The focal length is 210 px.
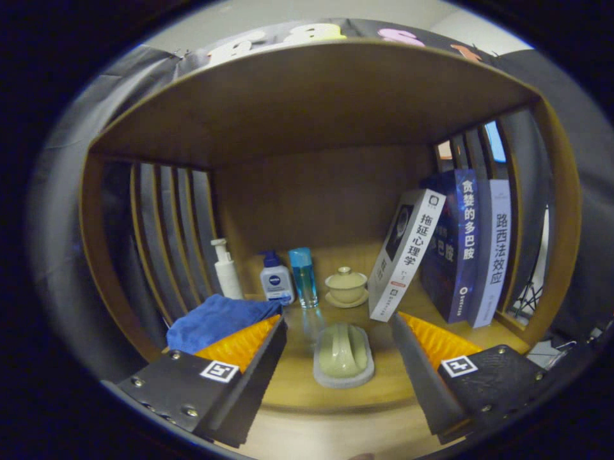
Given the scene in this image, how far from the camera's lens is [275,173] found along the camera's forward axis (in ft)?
1.461

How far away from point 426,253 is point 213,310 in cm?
41.1

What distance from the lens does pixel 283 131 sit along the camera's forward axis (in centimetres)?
29.5

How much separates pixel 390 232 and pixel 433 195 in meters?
0.170

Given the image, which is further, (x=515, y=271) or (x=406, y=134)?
(x=406, y=134)

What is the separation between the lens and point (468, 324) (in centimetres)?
22.0

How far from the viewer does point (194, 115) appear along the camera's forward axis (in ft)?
0.599

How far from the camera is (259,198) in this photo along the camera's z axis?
459mm

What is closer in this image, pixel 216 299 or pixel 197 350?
pixel 197 350

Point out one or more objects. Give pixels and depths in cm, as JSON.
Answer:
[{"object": "lidded tea bowl", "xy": [345, 285], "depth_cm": 35.3}, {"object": "small white-and-blue bottle", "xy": [275, 279], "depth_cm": 40.1}, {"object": "folded blue cloth", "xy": [216, 319], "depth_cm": 27.2}, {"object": "pale green brush", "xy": [343, 355], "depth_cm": 19.0}, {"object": "counter", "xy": [334, 395], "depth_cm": 16.2}, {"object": "white pump bottle", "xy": [226, 270], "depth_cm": 39.7}]

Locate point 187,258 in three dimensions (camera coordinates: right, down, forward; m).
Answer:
(-0.232, 0.058, 0.353)

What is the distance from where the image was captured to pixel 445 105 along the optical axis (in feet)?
0.596

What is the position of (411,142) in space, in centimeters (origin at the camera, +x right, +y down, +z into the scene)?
(21.6, -22.1, 37.5)

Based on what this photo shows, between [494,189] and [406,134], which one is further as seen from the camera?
[406,134]

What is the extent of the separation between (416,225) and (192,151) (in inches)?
15.17

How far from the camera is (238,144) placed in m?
0.321

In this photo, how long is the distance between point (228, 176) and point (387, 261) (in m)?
0.408

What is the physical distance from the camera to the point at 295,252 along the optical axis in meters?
0.368
